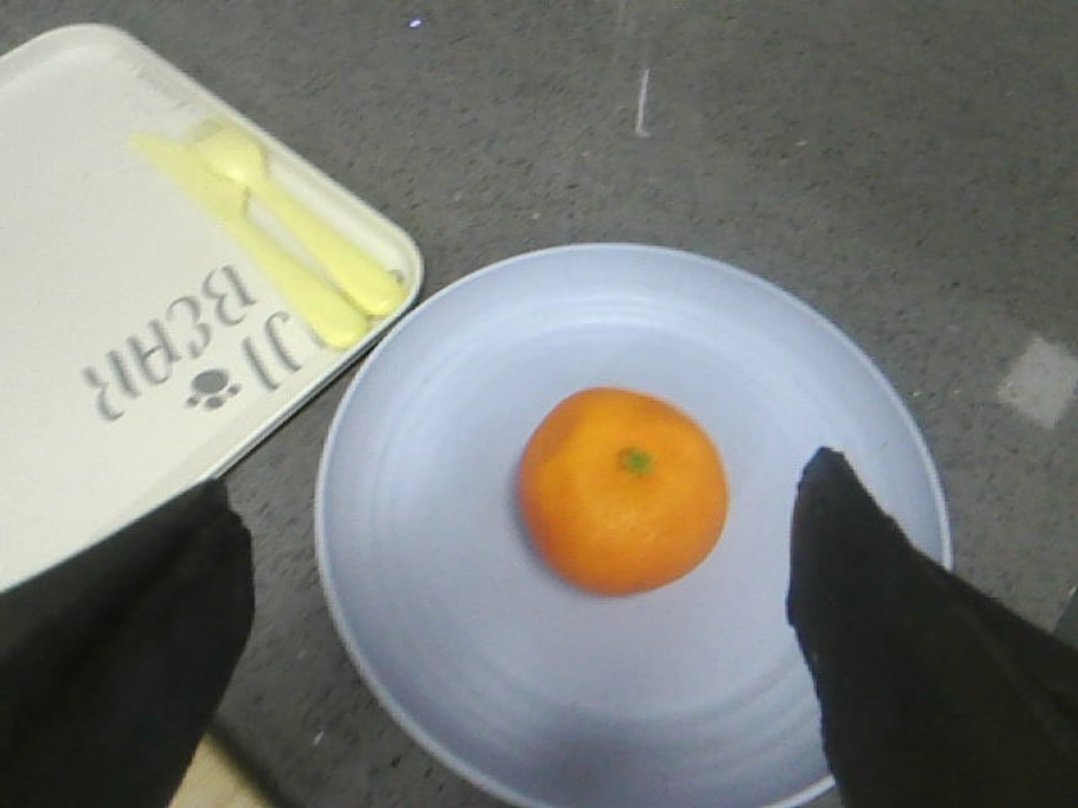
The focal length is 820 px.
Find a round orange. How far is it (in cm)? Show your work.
Location: (624, 492)
Edges: (517, 490), (726, 490)
Apparent size = 726 − 517 = 209 px
True size ≈ 7.1 cm
Distance from the camera = focal length × true size ÷ apparent size = 820 × 7.1 ÷ 209 = 27.9 cm
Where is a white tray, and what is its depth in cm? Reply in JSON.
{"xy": [159, 357], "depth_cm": 35.0}
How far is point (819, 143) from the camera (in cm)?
42.9
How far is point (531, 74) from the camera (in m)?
0.453
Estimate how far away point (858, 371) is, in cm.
32.9
